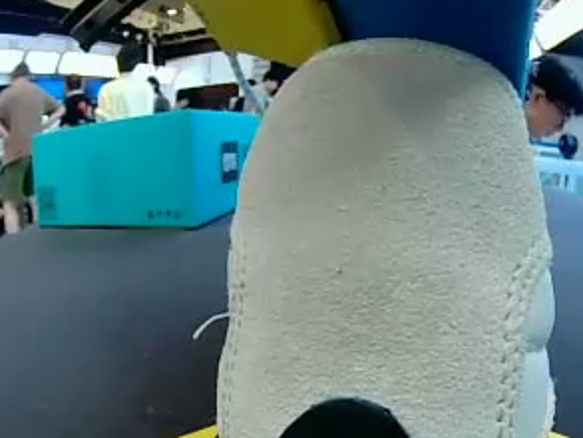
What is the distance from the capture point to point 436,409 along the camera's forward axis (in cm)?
5.6

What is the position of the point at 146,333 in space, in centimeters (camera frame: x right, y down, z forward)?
(-8.9, 6.5, 23.5)

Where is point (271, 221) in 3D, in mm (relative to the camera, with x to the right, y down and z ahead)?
(-3, 0, 69)

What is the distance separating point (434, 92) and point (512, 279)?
0.104 feet

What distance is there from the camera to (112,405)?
16.6 centimetres

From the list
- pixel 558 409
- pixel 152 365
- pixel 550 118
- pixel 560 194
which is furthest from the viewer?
pixel 550 118

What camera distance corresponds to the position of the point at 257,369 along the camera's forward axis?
0.224 feet

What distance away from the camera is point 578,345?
0.190 meters

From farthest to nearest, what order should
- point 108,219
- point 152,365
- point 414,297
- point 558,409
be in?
1. point 108,219
2. point 152,365
3. point 558,409
4. point 414,297

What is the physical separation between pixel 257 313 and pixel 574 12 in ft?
20.964

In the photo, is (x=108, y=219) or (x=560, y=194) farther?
(x=560, y=194)

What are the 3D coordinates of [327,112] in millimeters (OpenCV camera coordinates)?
(5, -17, 67)

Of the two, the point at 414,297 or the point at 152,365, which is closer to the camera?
the point at 414,297

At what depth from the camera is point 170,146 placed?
483 millimetres

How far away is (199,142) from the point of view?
49.5cm

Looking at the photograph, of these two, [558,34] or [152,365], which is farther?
[558,34]

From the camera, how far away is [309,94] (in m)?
0.069

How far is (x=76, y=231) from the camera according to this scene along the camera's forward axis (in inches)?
20.55

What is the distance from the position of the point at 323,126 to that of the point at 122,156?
49.5 cm

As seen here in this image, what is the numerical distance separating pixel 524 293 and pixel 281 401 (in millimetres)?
43

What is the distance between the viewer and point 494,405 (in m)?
0.056

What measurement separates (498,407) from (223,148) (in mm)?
532
